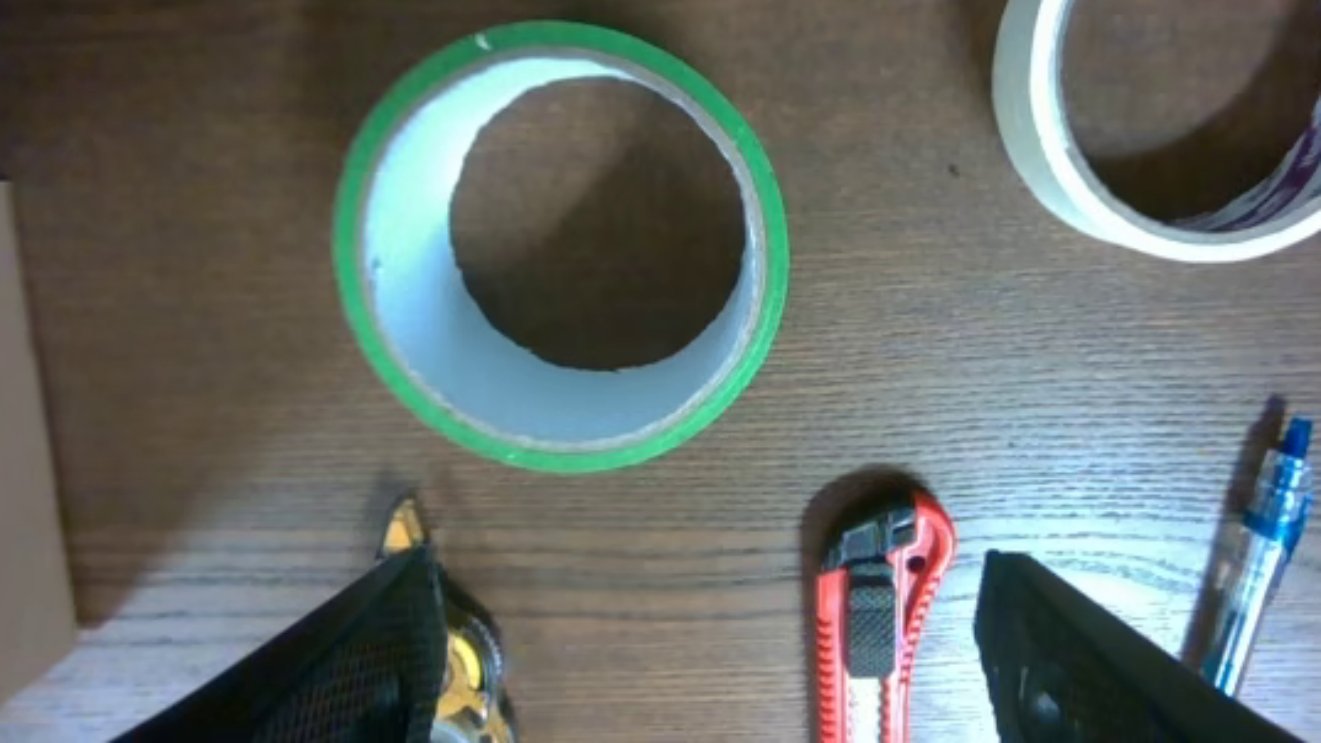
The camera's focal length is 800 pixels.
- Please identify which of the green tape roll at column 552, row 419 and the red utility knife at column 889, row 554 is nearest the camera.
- The green tape roll.
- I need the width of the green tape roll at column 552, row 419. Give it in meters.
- 0.09 meters.
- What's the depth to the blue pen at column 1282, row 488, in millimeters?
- 212 millimeters.
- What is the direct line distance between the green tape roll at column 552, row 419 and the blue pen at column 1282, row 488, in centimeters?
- 19 centimeters.
